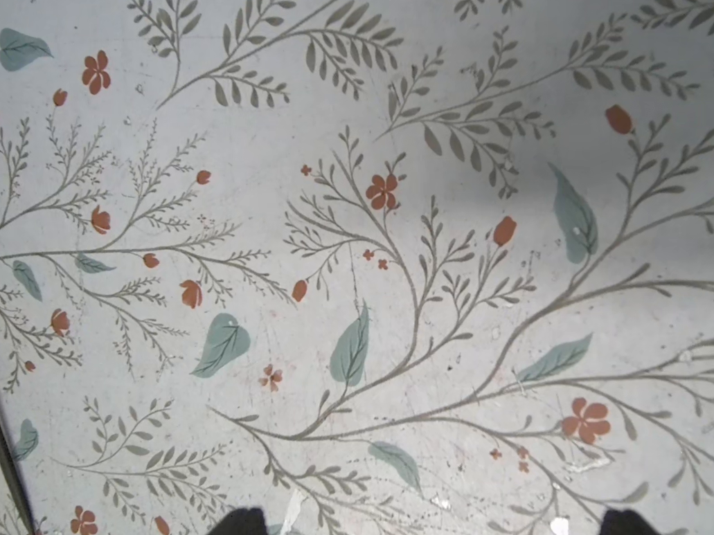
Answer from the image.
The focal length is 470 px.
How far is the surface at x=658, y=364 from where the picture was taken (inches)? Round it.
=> roughly 6 inches
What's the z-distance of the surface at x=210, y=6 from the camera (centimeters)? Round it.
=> roughly 21 centimeters
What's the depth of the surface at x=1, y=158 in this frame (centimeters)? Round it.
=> roughly 27 centimeters
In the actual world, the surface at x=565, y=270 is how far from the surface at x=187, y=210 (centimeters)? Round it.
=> roughly 16 centimeters
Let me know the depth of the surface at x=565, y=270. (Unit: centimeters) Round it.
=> roughly 15 centimeters
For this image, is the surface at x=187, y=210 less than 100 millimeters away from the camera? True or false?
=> false
